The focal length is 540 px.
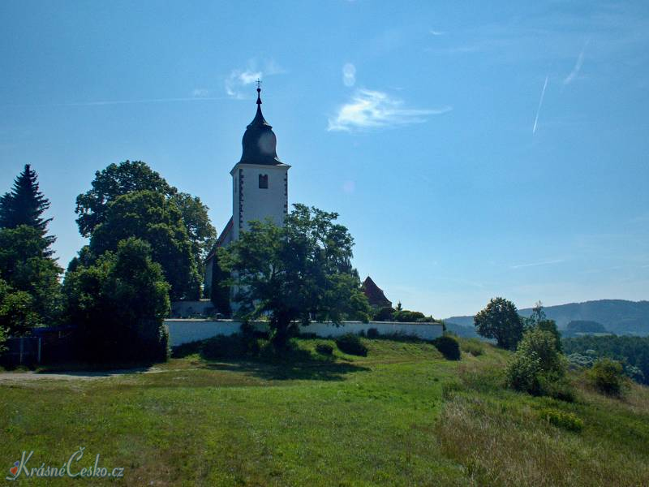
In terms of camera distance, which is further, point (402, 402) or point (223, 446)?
point (402, 402)

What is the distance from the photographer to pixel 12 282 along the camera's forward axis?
3575cm

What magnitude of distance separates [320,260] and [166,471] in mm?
22484

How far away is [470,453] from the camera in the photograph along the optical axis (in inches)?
472

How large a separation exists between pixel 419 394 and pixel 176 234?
26802mm

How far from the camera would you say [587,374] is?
92.8 ft

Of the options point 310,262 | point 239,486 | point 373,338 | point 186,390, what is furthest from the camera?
point 373,338

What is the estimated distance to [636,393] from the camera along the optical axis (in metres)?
29.3

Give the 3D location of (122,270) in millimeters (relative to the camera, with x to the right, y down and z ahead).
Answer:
(-9723, 1311, 26172)

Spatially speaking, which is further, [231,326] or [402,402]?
[231,326]

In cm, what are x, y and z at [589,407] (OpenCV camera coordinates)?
(1022, 631, 2094)

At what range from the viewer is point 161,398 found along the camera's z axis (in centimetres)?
1477

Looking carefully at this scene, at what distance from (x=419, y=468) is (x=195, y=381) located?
11135 mm

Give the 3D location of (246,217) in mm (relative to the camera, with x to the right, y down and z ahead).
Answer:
(-6005, -2022, 41625)

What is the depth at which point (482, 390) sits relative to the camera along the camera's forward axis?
69.5ft

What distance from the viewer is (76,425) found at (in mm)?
11234

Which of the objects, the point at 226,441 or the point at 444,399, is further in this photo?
the point at 444,399

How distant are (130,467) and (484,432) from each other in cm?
878

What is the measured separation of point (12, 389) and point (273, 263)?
689 inches

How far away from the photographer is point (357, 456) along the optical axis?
10.9 meters

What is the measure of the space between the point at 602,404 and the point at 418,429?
42.5 ft

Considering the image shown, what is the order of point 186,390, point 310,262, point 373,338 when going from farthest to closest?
point 373,338, point 310,262, point 186,390

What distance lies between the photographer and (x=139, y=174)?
4578 centimetres
